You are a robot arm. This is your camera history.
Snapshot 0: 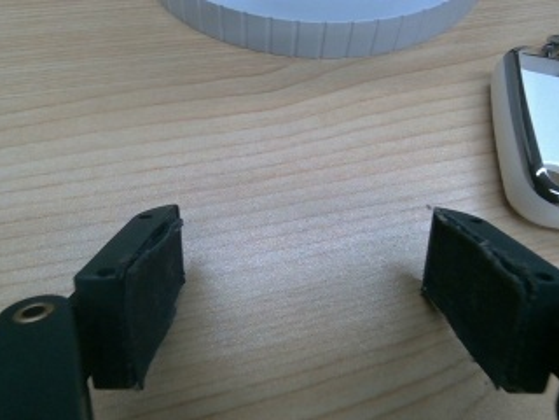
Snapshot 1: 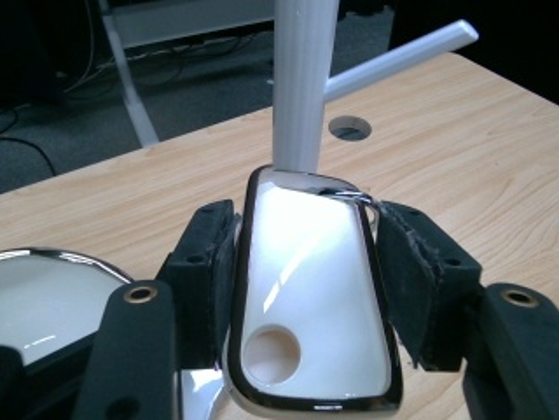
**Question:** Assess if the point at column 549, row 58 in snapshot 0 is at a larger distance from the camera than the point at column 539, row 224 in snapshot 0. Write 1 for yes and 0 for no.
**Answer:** 1

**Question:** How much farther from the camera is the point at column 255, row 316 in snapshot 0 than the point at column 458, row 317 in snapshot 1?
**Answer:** 28 mm

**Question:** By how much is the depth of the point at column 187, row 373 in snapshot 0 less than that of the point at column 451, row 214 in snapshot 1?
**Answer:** 260 mm

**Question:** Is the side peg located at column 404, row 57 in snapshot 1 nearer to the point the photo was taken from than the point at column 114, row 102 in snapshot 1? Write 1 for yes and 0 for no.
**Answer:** 1

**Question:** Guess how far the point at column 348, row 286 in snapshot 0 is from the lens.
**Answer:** 105 mm

